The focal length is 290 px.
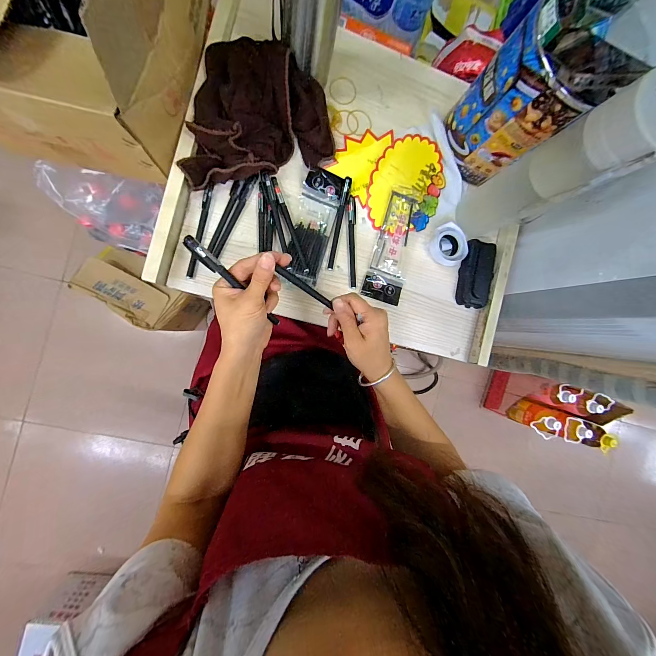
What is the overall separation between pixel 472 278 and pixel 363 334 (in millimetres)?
240

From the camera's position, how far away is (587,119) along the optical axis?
0.883ft

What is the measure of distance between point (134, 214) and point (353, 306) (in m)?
0.52

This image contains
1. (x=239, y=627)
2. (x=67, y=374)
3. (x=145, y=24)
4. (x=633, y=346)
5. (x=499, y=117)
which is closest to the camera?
(x=239, y=627)

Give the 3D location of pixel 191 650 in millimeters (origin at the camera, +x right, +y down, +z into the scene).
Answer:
(-81, 192, 171)

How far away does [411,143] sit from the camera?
0.45 metres

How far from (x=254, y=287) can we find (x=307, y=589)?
258 mm

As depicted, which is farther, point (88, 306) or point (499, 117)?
point (88, 306)

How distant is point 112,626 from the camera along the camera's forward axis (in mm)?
173

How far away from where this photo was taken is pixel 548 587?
0.20 m

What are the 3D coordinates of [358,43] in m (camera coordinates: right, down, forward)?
(0.047, -0.429, 0.433)

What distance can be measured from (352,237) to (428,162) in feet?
0.58

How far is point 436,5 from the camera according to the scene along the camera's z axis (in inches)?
29.80

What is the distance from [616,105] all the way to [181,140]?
0.46m

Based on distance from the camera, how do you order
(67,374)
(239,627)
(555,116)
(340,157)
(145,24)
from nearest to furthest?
(239,627)
(145,24)
(555,116)
(340,157)
(67,374)

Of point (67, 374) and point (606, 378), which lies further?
point (67, 374)

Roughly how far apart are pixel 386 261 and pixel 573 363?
53.4cm

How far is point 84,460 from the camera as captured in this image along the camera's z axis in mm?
1005

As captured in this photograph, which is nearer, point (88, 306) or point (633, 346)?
point (633, 346)

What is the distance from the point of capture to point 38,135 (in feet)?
1.09

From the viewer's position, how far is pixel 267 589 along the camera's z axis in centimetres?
20.2

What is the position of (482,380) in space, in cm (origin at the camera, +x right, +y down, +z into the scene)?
(64.6, 21.9, 120.2)

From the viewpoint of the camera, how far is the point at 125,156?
0.35 m
